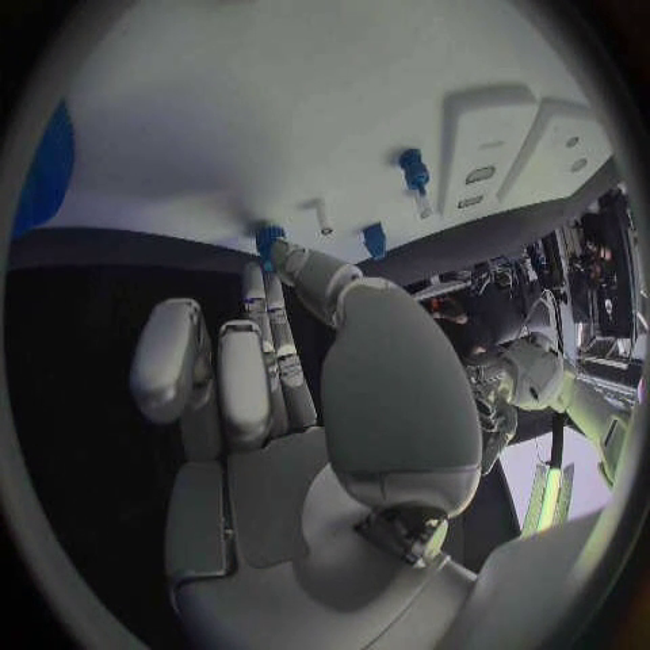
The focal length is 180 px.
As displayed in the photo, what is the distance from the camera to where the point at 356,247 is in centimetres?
20.1

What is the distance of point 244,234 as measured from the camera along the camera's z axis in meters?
0.124

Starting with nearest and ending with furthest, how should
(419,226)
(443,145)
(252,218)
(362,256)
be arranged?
(443,145)
(252,218)
(419,226)
(362,256)

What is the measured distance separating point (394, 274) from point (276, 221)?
1.038 feet

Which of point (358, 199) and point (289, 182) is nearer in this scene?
point (289, 182)

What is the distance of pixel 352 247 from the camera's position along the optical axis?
7.78 inches

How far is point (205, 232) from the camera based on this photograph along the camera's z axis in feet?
0.342

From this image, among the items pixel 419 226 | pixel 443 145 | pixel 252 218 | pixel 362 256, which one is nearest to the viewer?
pixel 443 145

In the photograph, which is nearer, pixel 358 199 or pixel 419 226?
pixel 358 199

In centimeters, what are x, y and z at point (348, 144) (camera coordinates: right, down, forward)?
(1.4, -7.2, 7.2)

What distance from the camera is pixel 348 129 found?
0.064 m

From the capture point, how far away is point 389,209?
13.4 centimetres

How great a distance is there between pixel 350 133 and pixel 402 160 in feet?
0.126

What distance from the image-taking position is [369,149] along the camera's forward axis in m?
0.077

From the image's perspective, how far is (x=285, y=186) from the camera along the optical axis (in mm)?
91

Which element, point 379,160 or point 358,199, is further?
point 358,199

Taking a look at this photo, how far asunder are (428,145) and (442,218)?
109 mm

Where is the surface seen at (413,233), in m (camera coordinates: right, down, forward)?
(0.111, -0.087, 0.188)

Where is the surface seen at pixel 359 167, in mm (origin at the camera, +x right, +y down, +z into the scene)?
(23, -73, 88)

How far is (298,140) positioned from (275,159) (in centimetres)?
1.4

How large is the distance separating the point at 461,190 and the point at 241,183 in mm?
153

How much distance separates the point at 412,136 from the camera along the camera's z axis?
6.8 cm

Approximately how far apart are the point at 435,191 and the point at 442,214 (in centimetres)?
4.1
